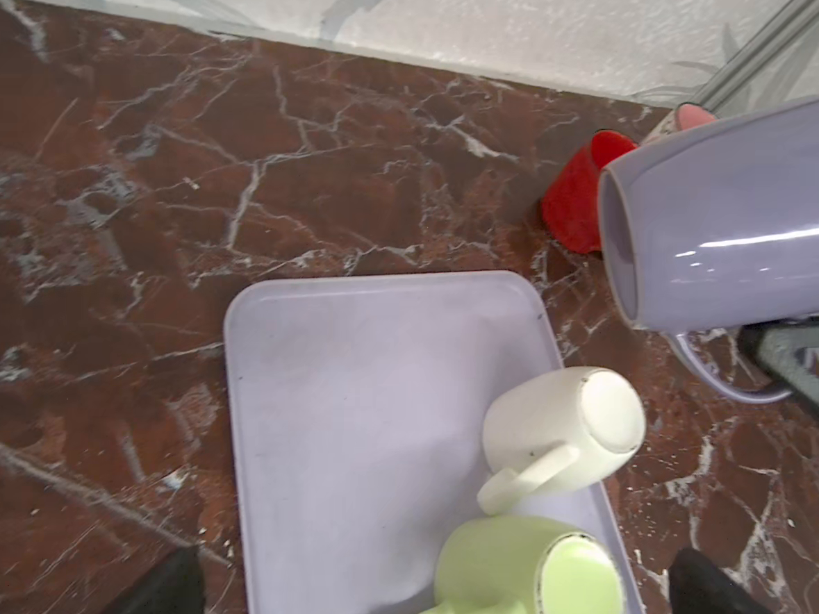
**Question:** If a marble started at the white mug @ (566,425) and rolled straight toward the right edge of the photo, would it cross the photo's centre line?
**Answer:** no

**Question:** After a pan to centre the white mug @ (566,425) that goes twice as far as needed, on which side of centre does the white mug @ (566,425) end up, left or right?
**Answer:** left

